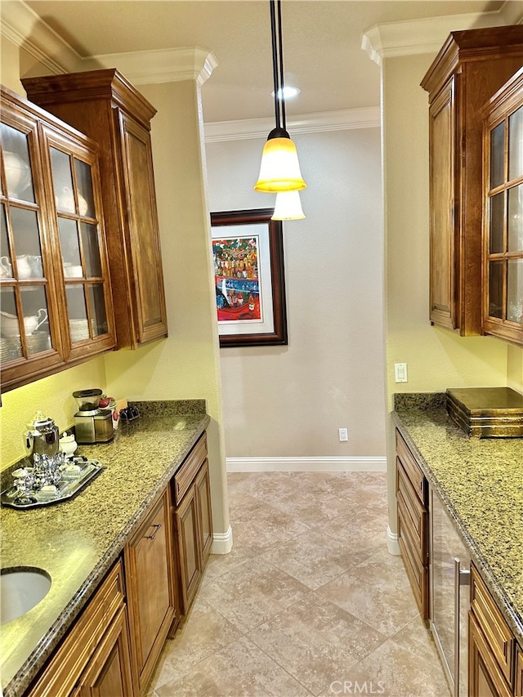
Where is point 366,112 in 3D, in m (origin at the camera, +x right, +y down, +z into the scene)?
(0.77, -1.73, 3.46)

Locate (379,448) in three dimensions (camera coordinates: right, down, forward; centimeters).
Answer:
(98, 82, 391)

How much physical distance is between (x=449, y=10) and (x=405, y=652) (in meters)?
2.90

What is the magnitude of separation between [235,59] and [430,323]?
1.77m

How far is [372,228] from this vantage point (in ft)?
12.0

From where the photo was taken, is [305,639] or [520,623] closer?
[520,623]

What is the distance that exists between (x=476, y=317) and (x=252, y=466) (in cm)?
253

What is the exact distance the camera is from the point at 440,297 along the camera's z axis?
232 centimetres

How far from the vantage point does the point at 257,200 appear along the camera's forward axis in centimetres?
373

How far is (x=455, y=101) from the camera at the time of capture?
1.98 meters

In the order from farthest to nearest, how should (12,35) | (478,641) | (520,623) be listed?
1. (12,35)
2. (478,641)
3. (520,623)

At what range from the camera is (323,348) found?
383cm

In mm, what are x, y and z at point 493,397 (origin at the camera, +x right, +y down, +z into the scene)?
(1111, 235, 2271)

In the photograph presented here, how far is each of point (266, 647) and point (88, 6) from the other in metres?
2.91

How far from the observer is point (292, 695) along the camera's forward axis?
1.88 meters

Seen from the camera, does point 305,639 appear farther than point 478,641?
Yes

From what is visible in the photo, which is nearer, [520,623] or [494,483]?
[520,623]

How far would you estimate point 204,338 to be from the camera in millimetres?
2725

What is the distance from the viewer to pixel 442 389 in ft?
8.52

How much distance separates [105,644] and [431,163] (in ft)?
7.99

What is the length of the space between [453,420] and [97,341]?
1.74m

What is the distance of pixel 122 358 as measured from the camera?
9.05 ft

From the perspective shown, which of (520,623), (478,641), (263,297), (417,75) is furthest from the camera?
(263,297)
